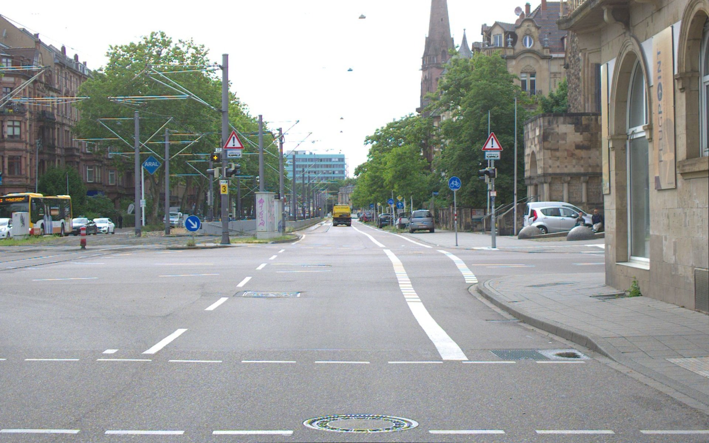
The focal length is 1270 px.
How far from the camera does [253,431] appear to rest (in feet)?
27.4

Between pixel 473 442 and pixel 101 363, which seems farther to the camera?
pixel 101 363

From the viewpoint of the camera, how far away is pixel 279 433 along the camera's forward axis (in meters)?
8.31

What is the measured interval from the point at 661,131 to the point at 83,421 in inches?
471

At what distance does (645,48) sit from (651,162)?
228 centimetres

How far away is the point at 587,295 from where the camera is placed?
817 inches

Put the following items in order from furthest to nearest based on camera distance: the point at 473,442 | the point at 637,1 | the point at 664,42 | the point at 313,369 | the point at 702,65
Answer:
the point at 637,1
the point at 664,42
the point at 702,65
the point at 313,369
the point at 473,442

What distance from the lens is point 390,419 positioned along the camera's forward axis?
8978 millimetres

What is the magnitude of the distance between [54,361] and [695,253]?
28.9 ft

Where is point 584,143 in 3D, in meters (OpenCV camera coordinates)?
(13.21, -4.18, 71.93)

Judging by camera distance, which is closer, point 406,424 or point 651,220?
point 406,424

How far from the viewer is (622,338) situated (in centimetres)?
1366

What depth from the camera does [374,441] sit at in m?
8.03

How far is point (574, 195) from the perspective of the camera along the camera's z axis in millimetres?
72176

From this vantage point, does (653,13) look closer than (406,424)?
No

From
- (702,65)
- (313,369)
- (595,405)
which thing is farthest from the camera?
(702,65)

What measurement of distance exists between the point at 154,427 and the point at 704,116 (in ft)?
34.3

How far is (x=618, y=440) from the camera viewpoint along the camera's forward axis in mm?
8183

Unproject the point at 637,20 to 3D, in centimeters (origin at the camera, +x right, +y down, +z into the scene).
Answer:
(444, -305, 1970)

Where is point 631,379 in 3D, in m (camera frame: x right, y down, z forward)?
(2.45, 1.41, 11.09)

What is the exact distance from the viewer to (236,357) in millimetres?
12649

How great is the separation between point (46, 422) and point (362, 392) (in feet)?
8.83

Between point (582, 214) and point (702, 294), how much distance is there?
47.8m
